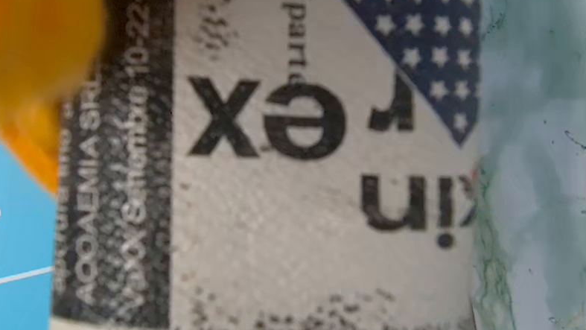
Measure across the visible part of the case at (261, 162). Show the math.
Physical span ≈ 5.5 cm
Opposite edges: (61, 159), (475, 166)
Span in the image = √((475 − 61)² + (166 − 159)²) = 414 px
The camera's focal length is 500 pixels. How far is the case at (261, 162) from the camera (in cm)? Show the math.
Distance = focal length × physical span ÷ span in the image = 500 × 5.5 ÷ 414 = 6.6 cm
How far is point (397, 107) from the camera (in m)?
0.07
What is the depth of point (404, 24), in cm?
6.6
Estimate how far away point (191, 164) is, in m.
0.06
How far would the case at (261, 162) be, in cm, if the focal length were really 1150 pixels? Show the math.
Distance = focal length × physical span ÷ span in the image = 1150 × 5.5 ÷ 414 = 15.3 cm
